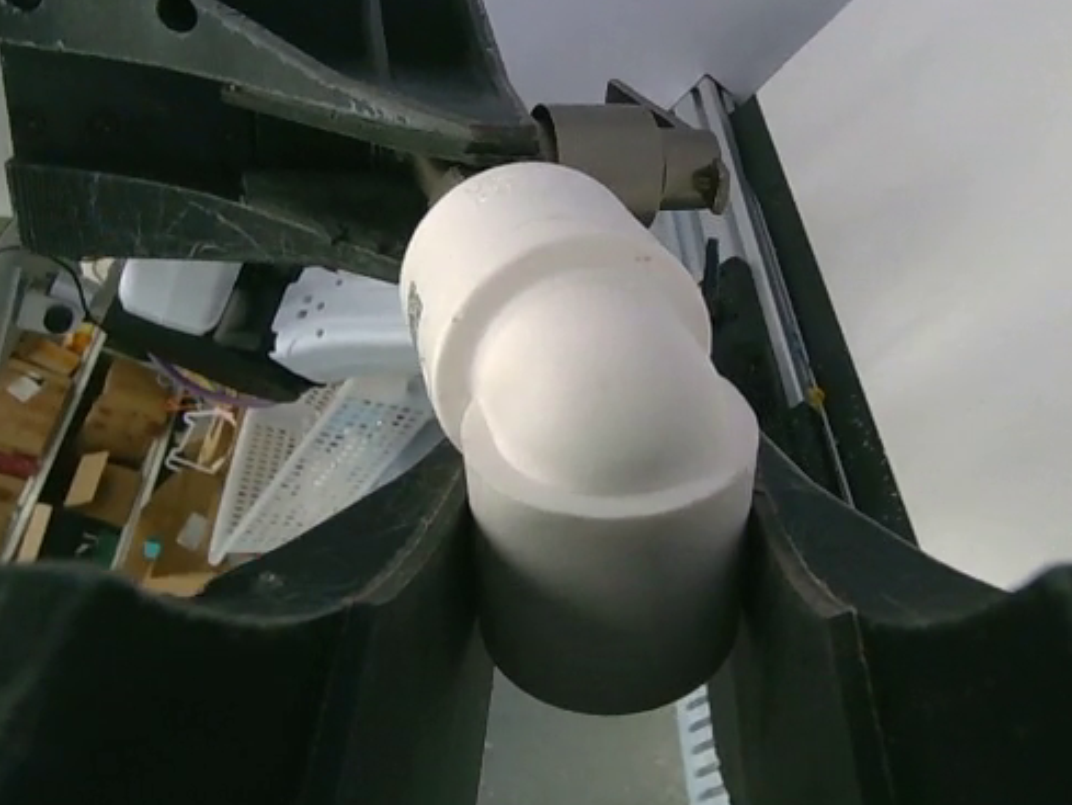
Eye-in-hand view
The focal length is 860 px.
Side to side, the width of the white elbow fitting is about 3.4 cm.
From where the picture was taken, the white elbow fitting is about 8.7 cm away.
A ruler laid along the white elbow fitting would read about 7.3 cm.
